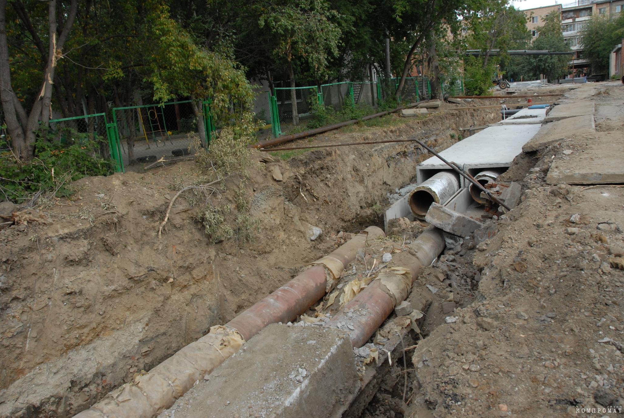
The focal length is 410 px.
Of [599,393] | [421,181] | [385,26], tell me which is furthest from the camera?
[385,26]

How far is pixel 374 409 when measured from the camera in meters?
4.41

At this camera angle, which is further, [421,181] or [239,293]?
[421,181]

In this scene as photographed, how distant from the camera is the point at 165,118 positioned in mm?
9897

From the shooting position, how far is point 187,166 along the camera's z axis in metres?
7.35

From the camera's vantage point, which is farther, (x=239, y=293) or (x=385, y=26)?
(x=385, y=26)

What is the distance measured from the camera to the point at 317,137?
11313 millimetres

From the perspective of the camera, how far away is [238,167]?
705 centimetres

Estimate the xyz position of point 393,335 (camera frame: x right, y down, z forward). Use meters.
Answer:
(0.98, 1.52, 4.88)

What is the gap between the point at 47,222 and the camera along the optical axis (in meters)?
4.85

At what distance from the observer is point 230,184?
22.9 ft

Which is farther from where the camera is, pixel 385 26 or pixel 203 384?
pixel 385 26

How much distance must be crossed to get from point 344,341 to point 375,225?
6214mm

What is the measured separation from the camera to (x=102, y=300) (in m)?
4.97

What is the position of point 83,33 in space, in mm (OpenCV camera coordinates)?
(-4694, -3617, 8342)

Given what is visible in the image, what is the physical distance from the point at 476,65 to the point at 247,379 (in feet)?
89.0

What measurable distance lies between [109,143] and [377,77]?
49.7ft

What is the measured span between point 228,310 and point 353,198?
14.9 ft

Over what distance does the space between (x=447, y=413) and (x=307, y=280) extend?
377cm

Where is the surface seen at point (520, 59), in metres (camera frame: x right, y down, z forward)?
(24.49, -17.54, 47.71)

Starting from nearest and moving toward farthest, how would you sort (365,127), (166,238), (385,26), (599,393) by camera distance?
(599,393), (166,238), (365,127), (385,26)

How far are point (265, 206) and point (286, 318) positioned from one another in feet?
8.35

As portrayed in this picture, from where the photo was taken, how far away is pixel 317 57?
10189 mm
